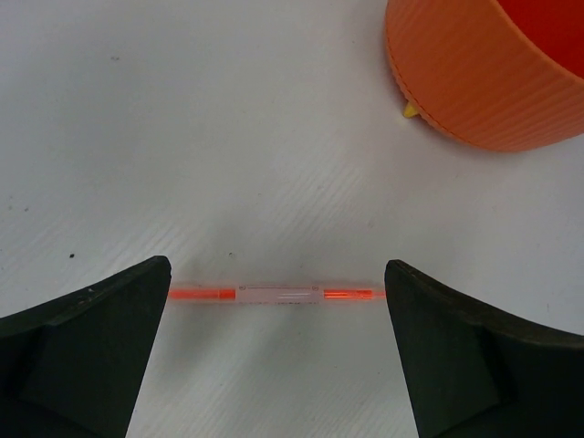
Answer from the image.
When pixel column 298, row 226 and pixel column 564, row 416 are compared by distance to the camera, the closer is pixel column 564, row 416.
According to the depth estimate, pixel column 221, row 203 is 19.8 cm from the camera.
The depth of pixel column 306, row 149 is 21.1 cm.
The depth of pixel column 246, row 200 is 20.1 cm.
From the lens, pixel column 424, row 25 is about 17.1 cm away.
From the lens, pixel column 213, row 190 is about 19.8 cm away.
